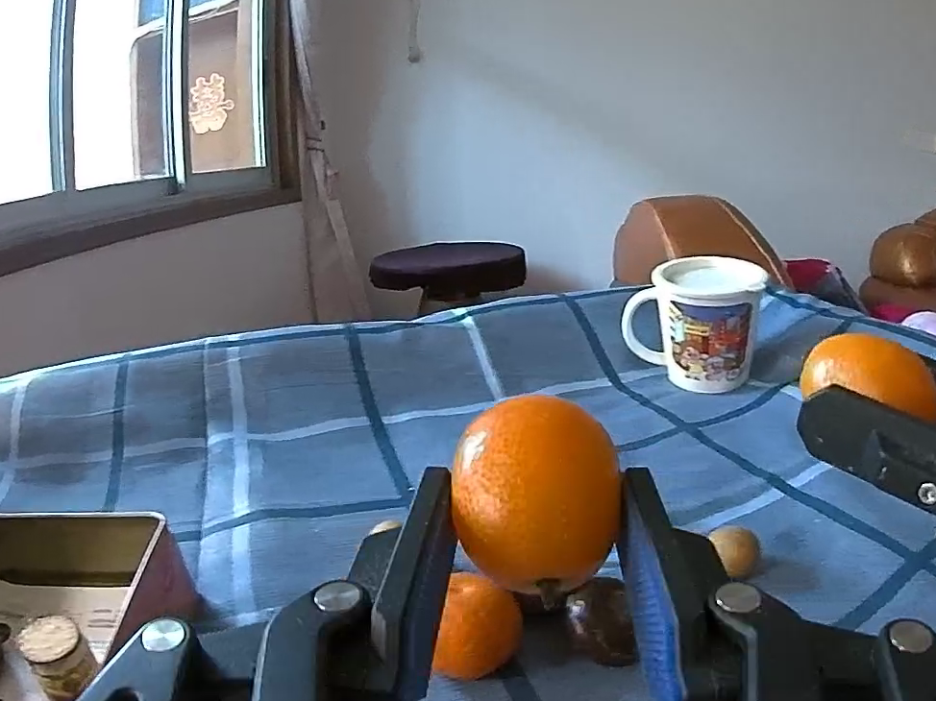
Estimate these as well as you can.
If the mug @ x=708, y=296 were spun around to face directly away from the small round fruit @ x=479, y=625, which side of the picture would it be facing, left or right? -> Right.
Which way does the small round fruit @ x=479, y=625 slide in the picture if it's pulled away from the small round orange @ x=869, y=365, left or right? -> Left.
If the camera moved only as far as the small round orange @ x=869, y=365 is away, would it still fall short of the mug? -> Yes.
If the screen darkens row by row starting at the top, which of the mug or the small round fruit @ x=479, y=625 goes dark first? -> The mug.
